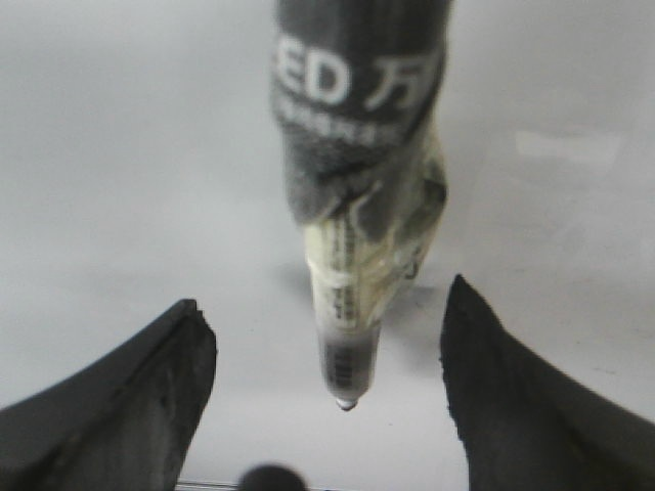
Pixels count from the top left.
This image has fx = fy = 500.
Of the two, the surface at (92,145) and the surface at (309,165), the farther is the surface at (92,145).
Of the two, the surface at (392,201) and the surface at (515,278), the farther is the surface at (515,278).
Of the two, the surface at (597,320) and the surface at (552,408), the farther is the surface at (597,320).
